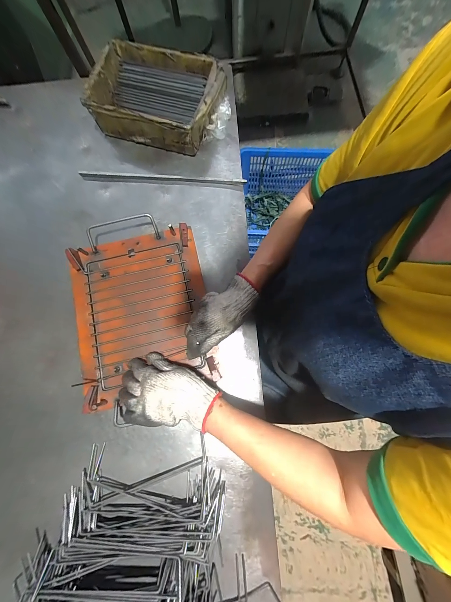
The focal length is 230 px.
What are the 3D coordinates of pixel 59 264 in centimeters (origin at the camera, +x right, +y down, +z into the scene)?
(-35.0, -7.6, 48.4)

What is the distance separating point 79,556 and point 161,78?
900 mm

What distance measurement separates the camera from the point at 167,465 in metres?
0.394

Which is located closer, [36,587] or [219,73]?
[36,587]

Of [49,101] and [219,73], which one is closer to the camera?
[219,73]

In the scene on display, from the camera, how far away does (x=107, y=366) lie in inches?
16.36

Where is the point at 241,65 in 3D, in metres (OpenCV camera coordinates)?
(0.095, -1.436, 1.402)

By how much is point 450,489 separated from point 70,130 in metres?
0.864

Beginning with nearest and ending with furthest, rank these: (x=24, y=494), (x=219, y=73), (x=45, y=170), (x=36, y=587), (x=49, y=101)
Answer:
1. (x=36, y=587)
2. (x=24, y=494)
3. (x=219, y=73)
4. (x=45, y=170)
5. (x=49, y=101)

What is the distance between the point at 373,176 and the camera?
0.214m

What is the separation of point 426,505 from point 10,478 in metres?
0.595

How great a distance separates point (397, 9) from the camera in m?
1.422

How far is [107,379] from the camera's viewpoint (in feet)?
1.348

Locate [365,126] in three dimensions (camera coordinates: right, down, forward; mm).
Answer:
(154, -192, 253)

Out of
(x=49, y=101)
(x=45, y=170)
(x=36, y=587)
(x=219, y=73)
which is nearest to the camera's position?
(x=36, y=587)

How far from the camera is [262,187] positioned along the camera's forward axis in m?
1.212

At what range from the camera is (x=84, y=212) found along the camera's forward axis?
0.497 meters

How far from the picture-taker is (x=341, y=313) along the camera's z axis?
0.802ft

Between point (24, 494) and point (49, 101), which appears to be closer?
point (24, 494)

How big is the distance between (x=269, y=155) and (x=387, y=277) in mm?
1004

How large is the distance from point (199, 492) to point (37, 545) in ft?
0.894

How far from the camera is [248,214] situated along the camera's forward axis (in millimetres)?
1244

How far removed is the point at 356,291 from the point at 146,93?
0.628 m
